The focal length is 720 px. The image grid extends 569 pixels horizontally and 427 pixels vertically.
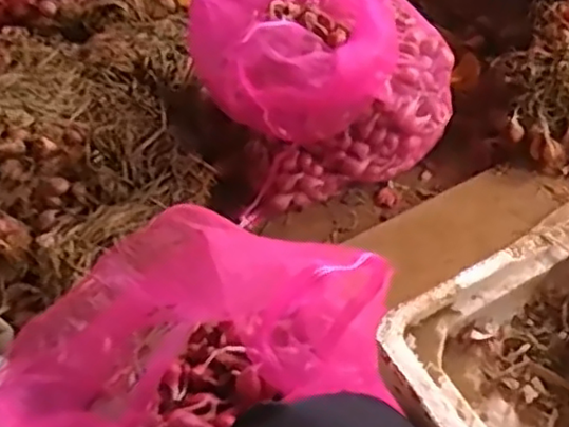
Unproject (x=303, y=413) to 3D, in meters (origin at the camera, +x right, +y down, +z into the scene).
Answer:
(0.012, 0.114, 0.416)

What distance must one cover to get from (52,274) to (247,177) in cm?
33.3

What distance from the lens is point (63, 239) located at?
980 mm

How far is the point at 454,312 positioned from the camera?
0.471 metres

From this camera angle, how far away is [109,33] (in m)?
1.305

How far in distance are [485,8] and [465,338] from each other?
102.7 cm

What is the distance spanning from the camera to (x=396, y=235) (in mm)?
1020

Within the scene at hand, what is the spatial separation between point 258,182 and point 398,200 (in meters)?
0.228

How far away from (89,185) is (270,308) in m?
0.509

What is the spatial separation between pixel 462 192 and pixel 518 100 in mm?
166

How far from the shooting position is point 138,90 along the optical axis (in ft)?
3.925

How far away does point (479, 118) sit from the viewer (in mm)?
1137

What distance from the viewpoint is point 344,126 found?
1.026 m

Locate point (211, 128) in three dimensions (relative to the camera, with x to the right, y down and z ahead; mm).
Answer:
(-112, -137, 1203)

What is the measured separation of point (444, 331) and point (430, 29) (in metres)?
0.721

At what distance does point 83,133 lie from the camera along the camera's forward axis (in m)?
1.098

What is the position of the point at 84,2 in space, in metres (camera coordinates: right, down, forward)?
(-0.348, -0.378, 1.372)

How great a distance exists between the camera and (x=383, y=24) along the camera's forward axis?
0.961m
